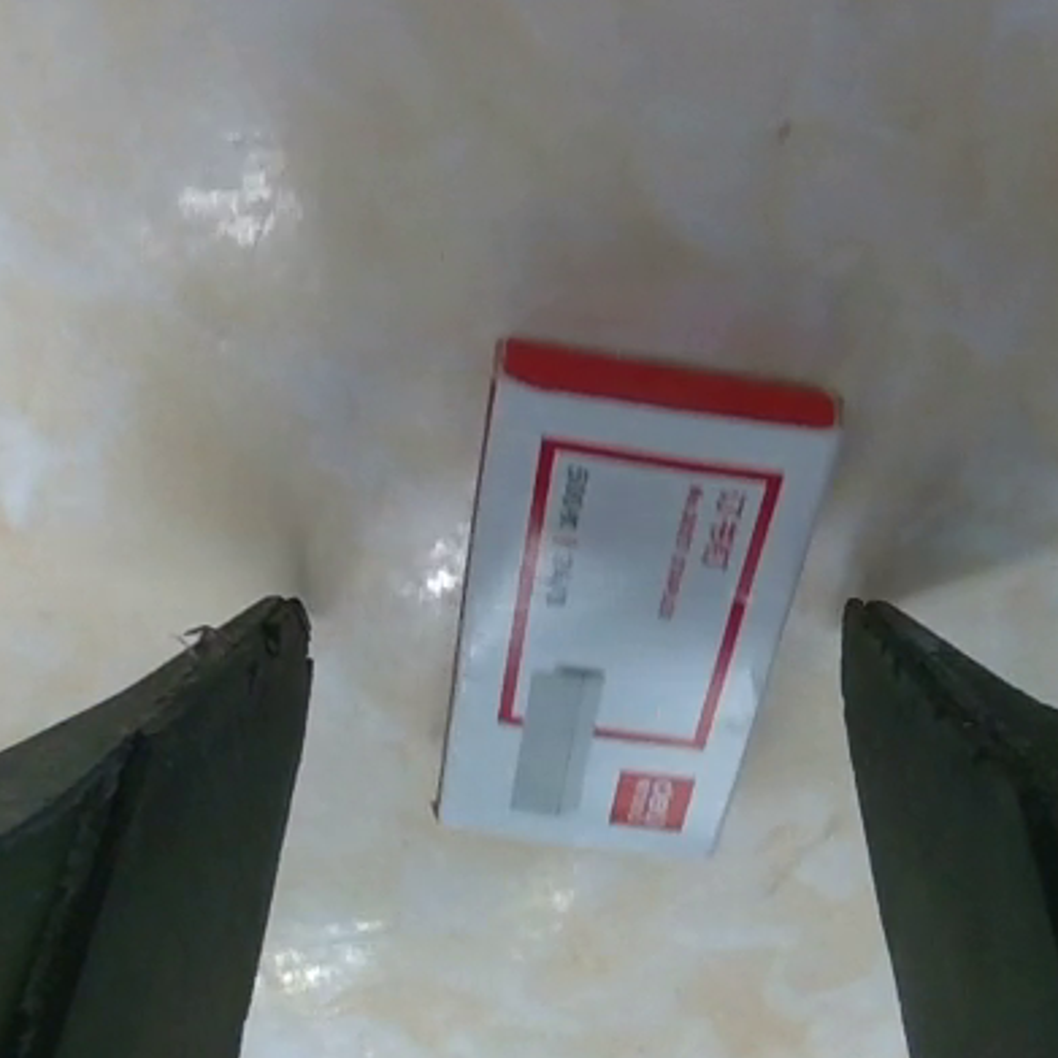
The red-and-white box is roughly 4cm across.
